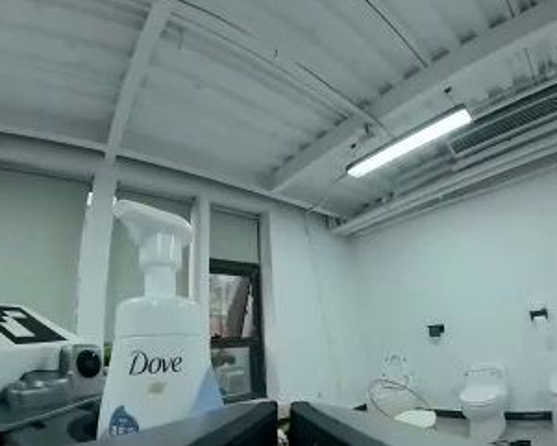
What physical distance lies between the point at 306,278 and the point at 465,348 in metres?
2.03

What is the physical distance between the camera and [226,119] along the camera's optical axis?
7.651ft

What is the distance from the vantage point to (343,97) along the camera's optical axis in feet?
6.09

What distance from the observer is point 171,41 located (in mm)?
1605

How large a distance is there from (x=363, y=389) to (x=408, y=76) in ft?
11.91

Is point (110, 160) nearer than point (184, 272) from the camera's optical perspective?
Yes

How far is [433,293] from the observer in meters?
2.95

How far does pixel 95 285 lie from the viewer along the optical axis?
6.407ft

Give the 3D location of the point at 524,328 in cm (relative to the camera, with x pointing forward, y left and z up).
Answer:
(206.5, -245.4, -96.9)

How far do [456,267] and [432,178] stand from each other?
105.2 centimetres

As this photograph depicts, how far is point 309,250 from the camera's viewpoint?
354.6 centimetres

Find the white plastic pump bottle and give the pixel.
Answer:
[156,358]

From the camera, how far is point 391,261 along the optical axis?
3.52m

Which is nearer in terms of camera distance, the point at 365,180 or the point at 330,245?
the point at 365,180

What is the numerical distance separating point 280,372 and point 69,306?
2.12m

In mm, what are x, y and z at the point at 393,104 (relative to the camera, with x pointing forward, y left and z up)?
(2016, -875, 935)

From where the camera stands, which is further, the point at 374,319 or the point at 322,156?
the point at 374,319

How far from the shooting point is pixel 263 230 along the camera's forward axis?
332.5 cm
